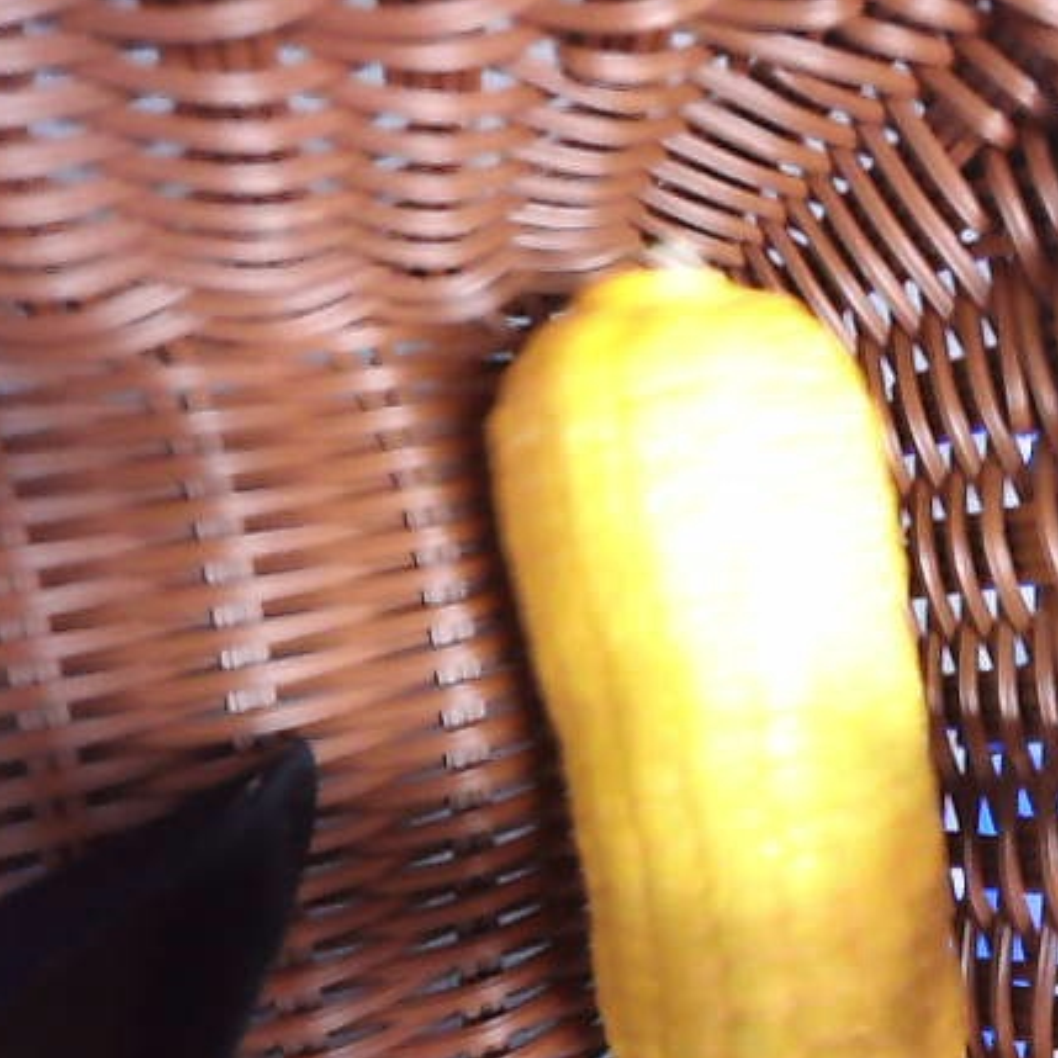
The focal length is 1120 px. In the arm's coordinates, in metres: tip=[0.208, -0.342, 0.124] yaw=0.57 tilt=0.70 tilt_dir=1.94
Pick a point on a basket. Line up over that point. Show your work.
Basket: pixel (242, 218)
Spot straight below the gripper: (695, 780)
Error right in the image ~ -0.054 m
Error up in the image ~ 0.057 m
Image right, in the arm's axes = (cos(yaw), sin(yaw)) = (cos(0.57), sin(0.57)) = (0.842, 0.540)
Image up, in the arm's axes = (-sin(yaw), cos(yaw)) = (-0.540, 0.842)
Move = error right * image right + error up * image up = -0.054 * (0.842, 0.540) + 0.057 * (-0.540, 0.842) = (-0.076, 0.019) m
New position = tip + move = (0.208, -0.342) + (-0.076, 0.019) = (0.132, -0.323) m
Distance to move = sqrt((-0.076)**2 + 0.019**2) = 0.078 m
Lined up before the move (within 0.02 m)? 0.078 >= 0.02, so no
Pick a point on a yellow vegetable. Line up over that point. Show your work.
Yellow vegetable: pixel (696, 501)
Spot straight below the gripper: (695, 780)
Error right in the image ~ -0.003 m
Error up in the image ~ 0.028 m
Image right, in the arm's axes = (cos(yaw), sin(yaw)) = (cos(0.57), sin(0.57)) = (0.842, 0.540)
Image up, in the arm's axes = (-sin(yaw), cos(yaw)) = (-0.540, 0.842)
Move = error right * image right + error up * image up = -0.003 * (0.842, 0.540) + 0.028 * (-0.540, 0.842) = (-0.018, 0.022) m
New position = tip + move = (0.208, -0.342) + (-0.018, 0.022) = (0.190, -0.320) m
Distance to move = sqrt((-0.018)**2 + 0.022**2) = 0.028 m
Lined up before the move (within 0.02 m)? 0.028 >= 0.02, so no
